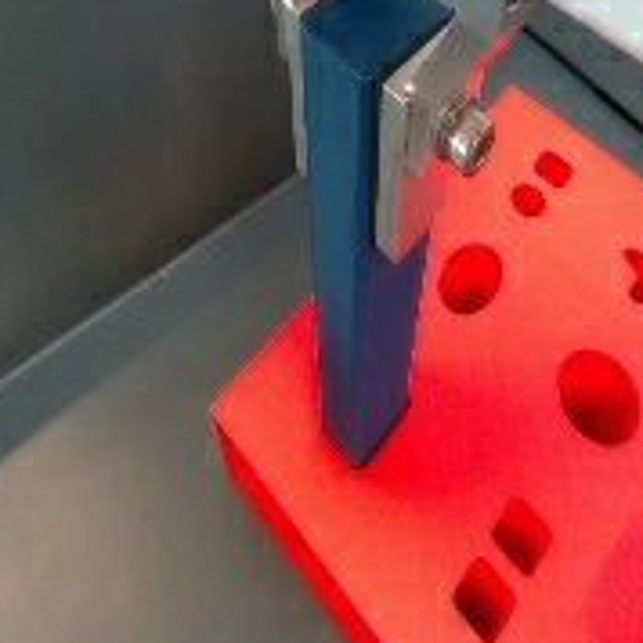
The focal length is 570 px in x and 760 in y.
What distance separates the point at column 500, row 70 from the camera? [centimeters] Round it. Estimated at 41 cm.
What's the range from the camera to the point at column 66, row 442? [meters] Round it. I'd estimate 0.29 m.
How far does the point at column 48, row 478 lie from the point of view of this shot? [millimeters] I'd say 281 mm.
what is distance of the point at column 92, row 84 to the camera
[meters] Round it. Roughly 0.27 m.
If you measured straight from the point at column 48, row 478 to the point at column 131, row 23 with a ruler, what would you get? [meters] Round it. Roughly 0.17 m.
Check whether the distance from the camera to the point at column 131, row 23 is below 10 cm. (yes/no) No
